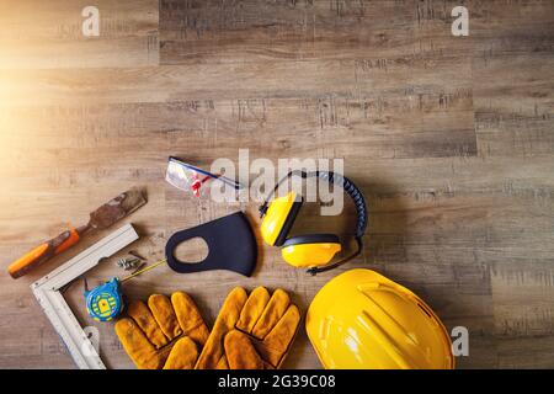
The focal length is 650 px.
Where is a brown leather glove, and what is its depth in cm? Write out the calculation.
Pixel: (251, 331)
Endpoints: (195, 367), (293, 304)
Apparent size = √((293 - 195)² + (367 - 304)²) = 117 px
Real size ≈ 20.1 cm
Distance = focal length · real size / apparent size = 650 · 20.1 / 117 = 111.7 cm
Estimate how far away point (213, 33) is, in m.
1.191
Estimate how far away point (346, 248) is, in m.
1.156
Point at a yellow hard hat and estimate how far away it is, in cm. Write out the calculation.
Pixel: (376, 325)
Endpoints: (309, 307), (451, 347)
Apparent size = √((451 - 309)² + (347 - 307)²) = 148 px
Real size ≈ 23.5 cm
Distance = focal length · real size / apparent size = 650 · 23.5 / 148 = 103.2 cm
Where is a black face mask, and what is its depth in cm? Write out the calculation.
Pixel: (220, 246)
Endpoints: (165, 253), (255, 241)
Apparent size = √((255 - 165)² + (253 - 241)²) = 91 px
Real size ≈ 15.9 cm
Distance = focal length · real size / apparent size = 650 · 15.9 / 91 = 113.6 cm
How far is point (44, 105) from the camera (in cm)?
118.2
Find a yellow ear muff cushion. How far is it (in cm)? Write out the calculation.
Pixel: (309, 254)
Endpoints: (282, 255), (340, 250)
Apparent size = √((340 - 282)² + (255 - 250)²) = 58 px
Real size ≈ 9.5 cm
Distance = focal length · real size / apparent size = 650 · 9.5 / 58 = 106.5 cm
